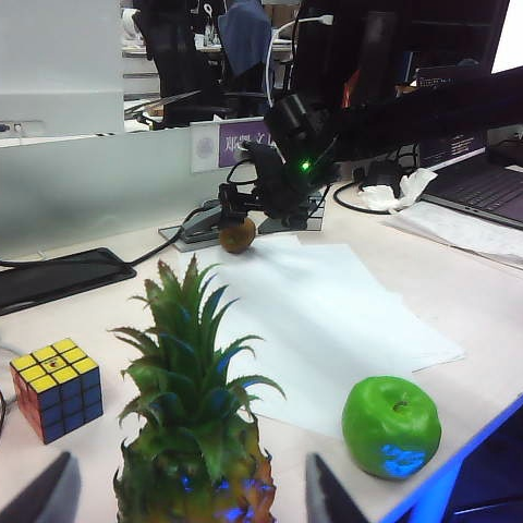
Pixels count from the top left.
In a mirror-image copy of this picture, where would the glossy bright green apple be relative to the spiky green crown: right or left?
left

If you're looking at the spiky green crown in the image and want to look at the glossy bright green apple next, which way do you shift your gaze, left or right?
right

